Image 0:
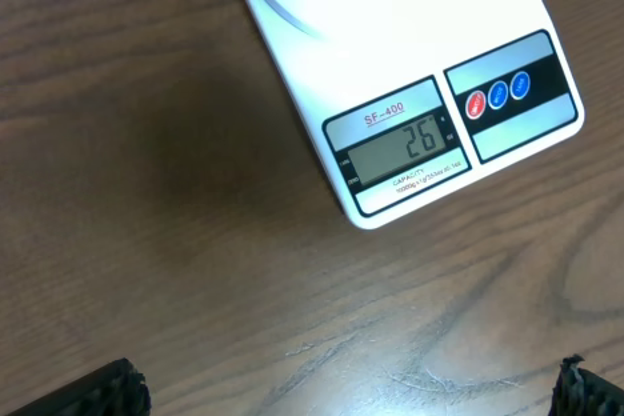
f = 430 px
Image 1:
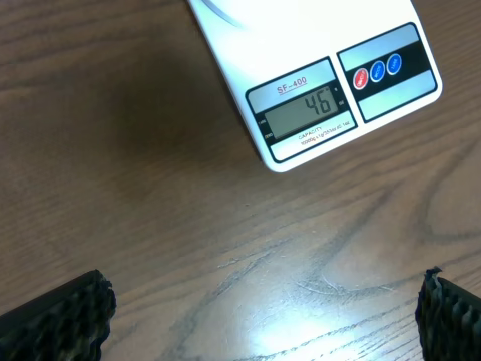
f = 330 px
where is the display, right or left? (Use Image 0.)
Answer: right
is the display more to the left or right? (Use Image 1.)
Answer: right
